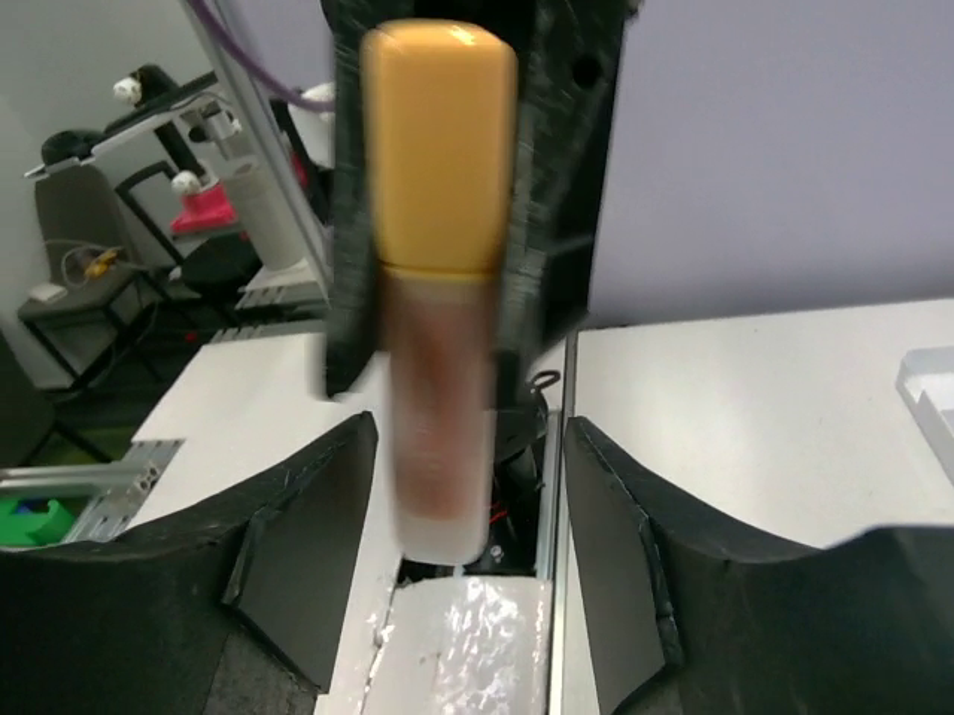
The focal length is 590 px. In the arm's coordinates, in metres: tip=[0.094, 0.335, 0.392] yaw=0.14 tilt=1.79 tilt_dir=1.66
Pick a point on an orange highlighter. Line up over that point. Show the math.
Orange highlighter: at (438, 78)
Going straight down, the gripper lands at: (466, 428)
Gap right in the picture ≈ 0.015 m (as if seen from straight overhead; perspective puts the point's pixel left of the landing spot)
Gap up in the picture ≈ -0.004 m
Picture right, in the arm's axes = (cos(yaw), sin(yaw)) = (cos(0.14), sin(0.14)) = (0.990, 0.140)
Picture up, in the arm's axes = (-sin(yaw), cos(yaw)) = (-0.140, 0.990)
Move = gap right · picture right + gap up · picture up = 0.015 · (0.990, 0.140) + (-0.004) · (-0.140, 0.990) = (0.015, -0.002) m
New position = tip + move = (0.094, 0.335) + (0.015, -0.002) = (0.109, 0.333) m
Length of the move = √(0.015² + (-0.002)²) = 0.015 m
Already lined up (within 0.02 m)? 0.015 < 0.02, so yes
